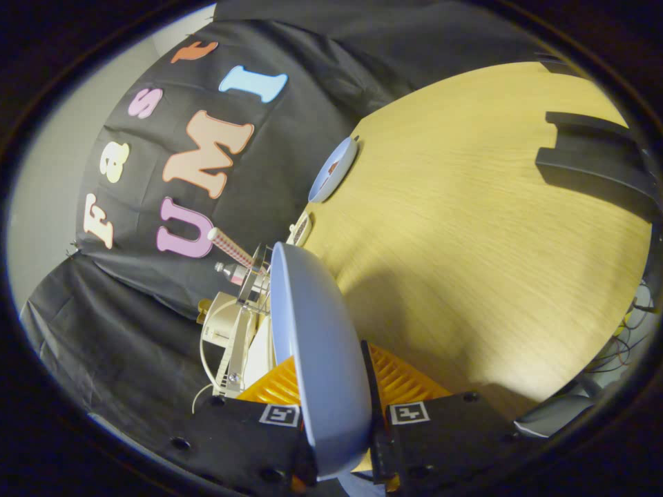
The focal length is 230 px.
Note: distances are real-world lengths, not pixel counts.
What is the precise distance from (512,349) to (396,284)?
0.119 m

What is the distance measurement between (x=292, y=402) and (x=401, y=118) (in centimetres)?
49.7

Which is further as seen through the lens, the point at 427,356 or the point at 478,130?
the point at 478,130

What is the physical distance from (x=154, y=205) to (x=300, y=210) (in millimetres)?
734

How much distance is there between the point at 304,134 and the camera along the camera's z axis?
30.46 inches

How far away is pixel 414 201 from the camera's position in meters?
0.216

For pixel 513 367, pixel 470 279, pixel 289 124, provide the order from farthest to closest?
pixel 289 124, pixel 470 279, pixel 513 367

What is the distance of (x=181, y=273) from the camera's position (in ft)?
3.209

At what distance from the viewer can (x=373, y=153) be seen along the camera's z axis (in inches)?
15.71

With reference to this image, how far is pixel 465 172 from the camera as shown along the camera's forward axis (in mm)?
160

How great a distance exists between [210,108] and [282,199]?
0.603 meters

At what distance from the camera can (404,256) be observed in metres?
0.193

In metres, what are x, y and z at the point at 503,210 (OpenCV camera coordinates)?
(0.113, -0.031, 0.116)

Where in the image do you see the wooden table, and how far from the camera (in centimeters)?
[483, 227], 12.7 centimeters

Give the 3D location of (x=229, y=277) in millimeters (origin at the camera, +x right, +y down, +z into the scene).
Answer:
(-318, 99, 651)

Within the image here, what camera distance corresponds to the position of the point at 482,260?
4.68 inches

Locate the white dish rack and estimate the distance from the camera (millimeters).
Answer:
[234,338], 306 millimeters

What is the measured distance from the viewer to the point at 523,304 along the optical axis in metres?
0.081

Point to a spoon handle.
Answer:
(230,246)

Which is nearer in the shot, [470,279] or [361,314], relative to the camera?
[470,279]

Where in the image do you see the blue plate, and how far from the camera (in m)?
[320,359], 0.074 m
